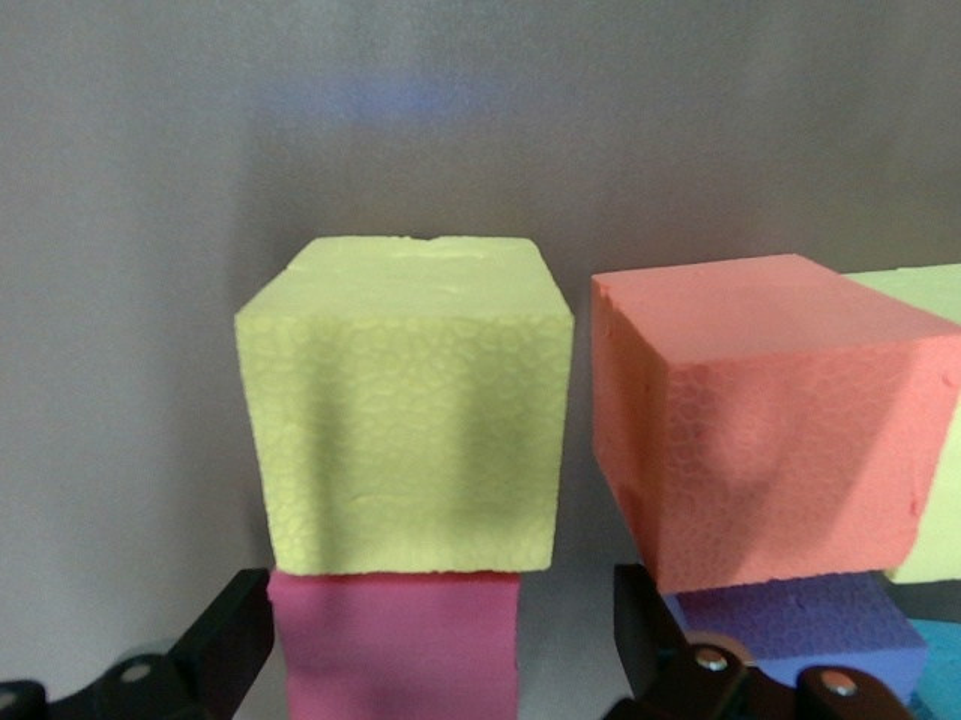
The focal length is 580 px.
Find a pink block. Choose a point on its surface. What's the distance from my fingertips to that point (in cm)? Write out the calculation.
Where the fingertips would meet: at (445, 573), depth: about 16.4 cm
Pink block: at (775, 398), depth: about 11.0 cm
Forward = object depth - fingertip depth = 11.0 - 16.4 = -5.4 cm
Right of the fingertips: about 6.6 cm
Down from the fingertips: about -5.3 cm
Distance = sqrt(forward^2 + right^2 + down^2) = sqrt((-5.4)^2 + 6.6^2 + (-5.3)^2) = 10.0 cm
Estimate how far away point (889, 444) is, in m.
0.115
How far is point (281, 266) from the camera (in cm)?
15.8
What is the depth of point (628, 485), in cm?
14.4
